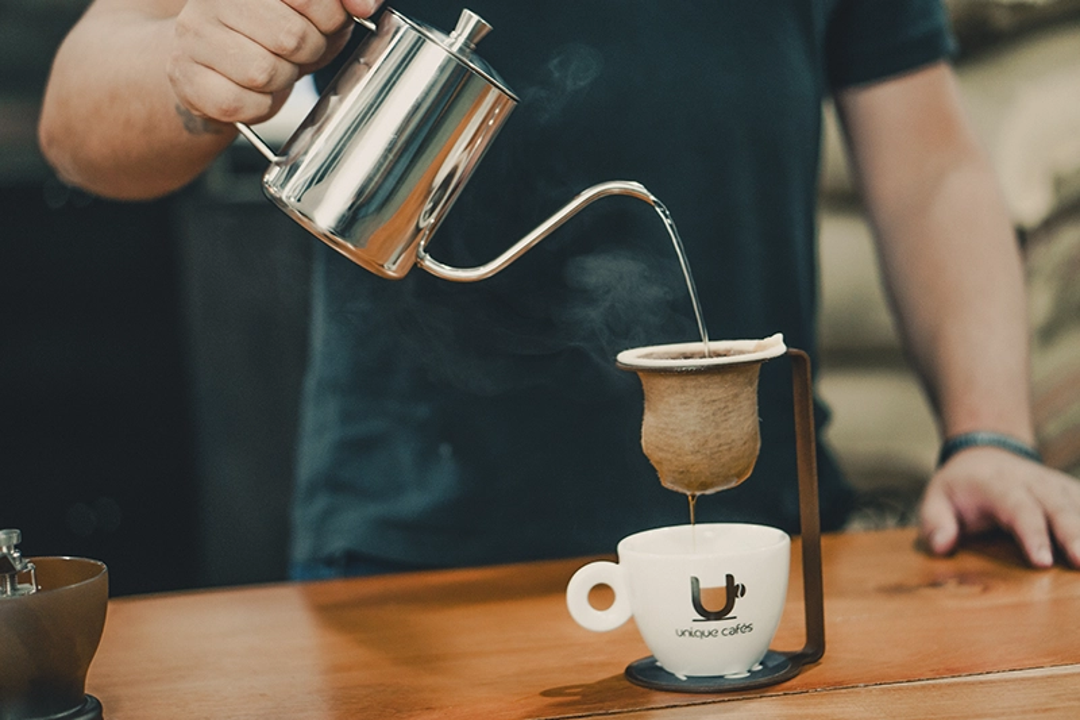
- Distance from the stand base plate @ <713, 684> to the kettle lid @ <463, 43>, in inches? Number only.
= 13.8
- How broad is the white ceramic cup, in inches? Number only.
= 3.0
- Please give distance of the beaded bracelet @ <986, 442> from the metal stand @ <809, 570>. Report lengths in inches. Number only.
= 12.4
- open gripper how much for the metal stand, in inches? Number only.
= 4.2
